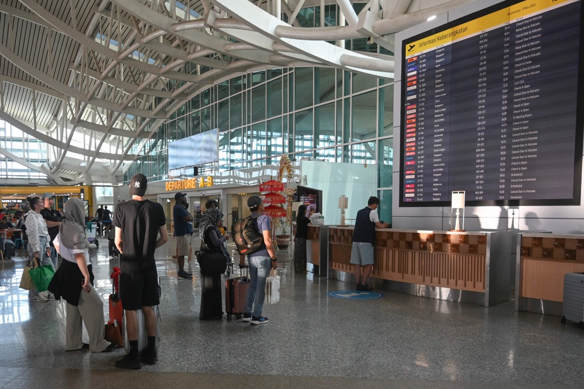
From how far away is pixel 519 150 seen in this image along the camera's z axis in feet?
21.8

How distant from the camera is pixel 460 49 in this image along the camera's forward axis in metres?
7.52

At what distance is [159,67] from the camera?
21.9m

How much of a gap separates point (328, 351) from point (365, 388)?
3.08ft

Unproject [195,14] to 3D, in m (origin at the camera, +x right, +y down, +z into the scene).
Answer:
(-4.71, -8.84, 21.92)

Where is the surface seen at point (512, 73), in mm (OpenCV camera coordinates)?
(3325, -1827, 6763)

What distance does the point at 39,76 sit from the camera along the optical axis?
22.8 m

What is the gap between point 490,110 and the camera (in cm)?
702

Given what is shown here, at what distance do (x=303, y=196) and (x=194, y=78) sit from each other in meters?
11.8

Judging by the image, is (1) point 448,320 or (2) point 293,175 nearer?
(1) point 448,320

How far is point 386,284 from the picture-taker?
7961 mm

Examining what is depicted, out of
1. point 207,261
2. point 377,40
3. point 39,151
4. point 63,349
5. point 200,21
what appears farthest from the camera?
point 39,151

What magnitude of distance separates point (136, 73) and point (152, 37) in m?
13.9

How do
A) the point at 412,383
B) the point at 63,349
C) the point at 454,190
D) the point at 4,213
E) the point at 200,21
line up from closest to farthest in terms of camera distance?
the point at 412,383
the point at 63,349
the point at 454,190
the point at 200,21
the point at 4,213

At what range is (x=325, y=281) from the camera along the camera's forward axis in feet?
29.2

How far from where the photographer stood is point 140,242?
396 centimetres

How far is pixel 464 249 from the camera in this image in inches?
266

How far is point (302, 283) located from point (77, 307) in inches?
186

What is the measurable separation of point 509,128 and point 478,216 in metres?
1.49

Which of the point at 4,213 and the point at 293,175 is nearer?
the point at 293,175

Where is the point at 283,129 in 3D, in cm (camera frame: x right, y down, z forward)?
(-41, -302, 2090)

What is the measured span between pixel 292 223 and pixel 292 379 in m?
10.5

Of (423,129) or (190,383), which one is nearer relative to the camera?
(190,383)
